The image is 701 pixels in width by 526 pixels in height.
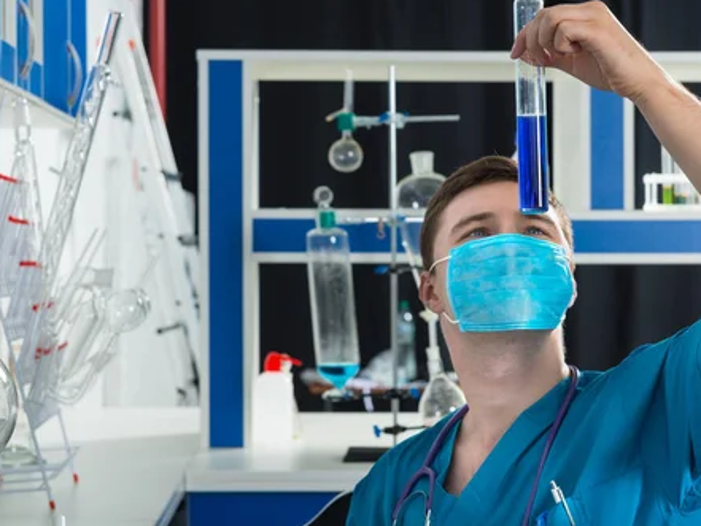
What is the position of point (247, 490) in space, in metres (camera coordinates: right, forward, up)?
(-0.20, 2.42, -0.45)

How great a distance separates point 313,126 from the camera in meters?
5.02

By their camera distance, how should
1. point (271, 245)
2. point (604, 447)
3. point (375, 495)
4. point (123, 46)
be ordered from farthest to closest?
point (123, 46) → point (271, 245) → point (375, 495) → point (604, 447)

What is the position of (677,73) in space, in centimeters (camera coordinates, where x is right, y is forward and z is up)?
(77, 286, 44)

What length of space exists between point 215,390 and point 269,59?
0.74 m

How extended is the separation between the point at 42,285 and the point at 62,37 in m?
0.72

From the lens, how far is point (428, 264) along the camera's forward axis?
1.70 m

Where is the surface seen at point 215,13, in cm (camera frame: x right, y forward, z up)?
(-55, 502, 103)

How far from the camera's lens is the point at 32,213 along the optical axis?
94.2 inches

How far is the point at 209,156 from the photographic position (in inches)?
106

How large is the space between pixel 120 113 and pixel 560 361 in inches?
115

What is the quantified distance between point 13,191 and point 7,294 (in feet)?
0.66

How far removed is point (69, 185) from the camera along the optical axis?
7.29ft

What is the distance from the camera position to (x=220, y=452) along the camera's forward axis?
104 inches

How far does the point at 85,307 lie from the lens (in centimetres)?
243

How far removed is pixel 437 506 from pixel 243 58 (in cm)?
141

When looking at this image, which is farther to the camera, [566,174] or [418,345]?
[418,345]

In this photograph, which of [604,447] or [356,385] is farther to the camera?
[356,385]

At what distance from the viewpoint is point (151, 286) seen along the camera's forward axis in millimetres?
4502

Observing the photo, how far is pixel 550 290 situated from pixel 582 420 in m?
0.16

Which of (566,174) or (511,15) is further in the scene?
(511,15)

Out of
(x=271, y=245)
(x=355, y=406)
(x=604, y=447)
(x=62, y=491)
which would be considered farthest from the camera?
(x=355, y=406)

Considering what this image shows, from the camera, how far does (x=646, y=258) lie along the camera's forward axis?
2691mm
